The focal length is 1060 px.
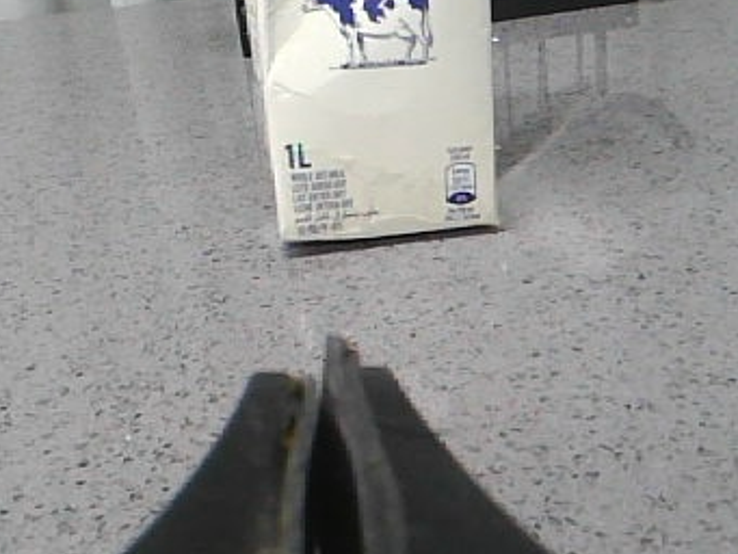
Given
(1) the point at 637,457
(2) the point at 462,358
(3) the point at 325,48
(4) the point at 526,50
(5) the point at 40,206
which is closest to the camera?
(1) the point at 637,457

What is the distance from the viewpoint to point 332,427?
0.11 metres

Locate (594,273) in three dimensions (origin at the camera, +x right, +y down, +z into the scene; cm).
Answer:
(6.8, -0.1, 32.6)

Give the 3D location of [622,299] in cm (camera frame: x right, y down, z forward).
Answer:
(7.3, 0.6, 31.2)

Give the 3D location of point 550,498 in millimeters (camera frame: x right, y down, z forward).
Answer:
(39, 48, 239)

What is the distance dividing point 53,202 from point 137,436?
0.584 ft

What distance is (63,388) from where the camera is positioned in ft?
0.98

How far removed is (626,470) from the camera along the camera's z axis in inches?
9.63

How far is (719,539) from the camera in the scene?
8.82 inches

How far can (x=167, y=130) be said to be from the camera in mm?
487

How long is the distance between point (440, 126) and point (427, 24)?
34mm

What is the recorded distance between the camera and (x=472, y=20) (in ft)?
1.06

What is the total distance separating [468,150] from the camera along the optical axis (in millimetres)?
343

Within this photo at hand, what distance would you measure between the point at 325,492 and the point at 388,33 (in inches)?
9.09

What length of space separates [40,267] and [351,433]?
291mm

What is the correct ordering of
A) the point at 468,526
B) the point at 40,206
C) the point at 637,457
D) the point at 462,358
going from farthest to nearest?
the point at 40,206 > the point at 462,358 > the point at 637,457 > the point at 468,526

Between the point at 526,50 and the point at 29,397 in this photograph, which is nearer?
the point at 29,397

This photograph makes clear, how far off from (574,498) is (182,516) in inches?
6.56

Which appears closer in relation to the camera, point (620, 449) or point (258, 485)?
point (258, 485)

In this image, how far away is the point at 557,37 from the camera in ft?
1.83

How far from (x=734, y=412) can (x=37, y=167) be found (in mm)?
316

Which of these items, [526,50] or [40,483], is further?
[526,50]

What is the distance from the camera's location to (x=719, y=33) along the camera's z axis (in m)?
0.54
